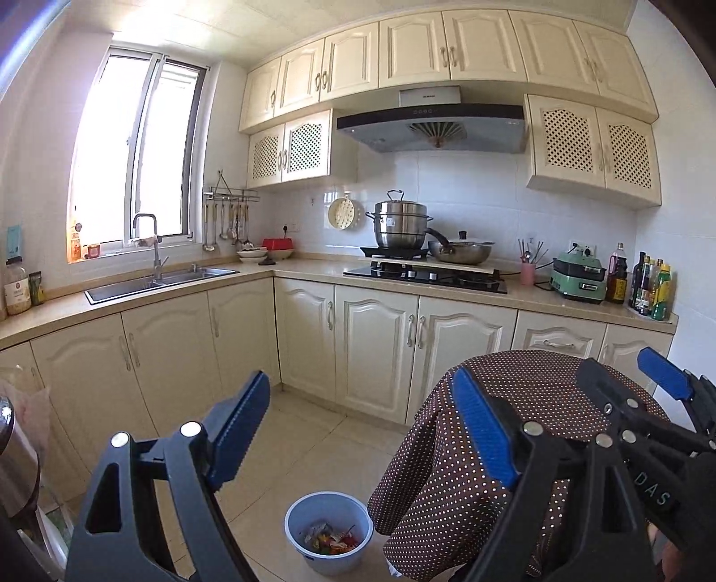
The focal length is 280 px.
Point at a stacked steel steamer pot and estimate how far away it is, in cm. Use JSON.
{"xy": [399, 224], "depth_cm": 131.0}
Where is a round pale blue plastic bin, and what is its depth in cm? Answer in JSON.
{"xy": [329, 533], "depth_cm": 67.1}
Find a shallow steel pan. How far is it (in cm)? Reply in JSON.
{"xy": [463, 253], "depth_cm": 113.8}
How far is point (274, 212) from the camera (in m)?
2.113
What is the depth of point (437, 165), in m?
1.459
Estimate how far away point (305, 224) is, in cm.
200.0
